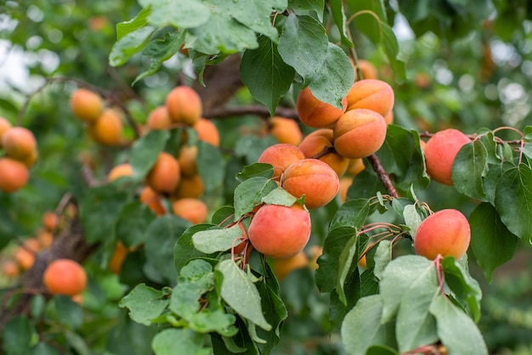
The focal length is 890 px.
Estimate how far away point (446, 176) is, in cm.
76.9
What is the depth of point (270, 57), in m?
0.715
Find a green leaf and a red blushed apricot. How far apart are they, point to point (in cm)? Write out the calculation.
Green leaf: at (266, 73), depth ~ 72.0 cm
Red blushed apricot: at (280, 230), depth ~ 64.2 cm
Difference in the image plane ~ 12.3 cm
Depth difference = 72.0 - 64.2 = 7.8 cm
Distance = sqrt(difference in the image plane**2 + depth difference**2) = sqrt(12.3**2 + 7.8**2) = 14.6 cm
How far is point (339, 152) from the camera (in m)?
0.753
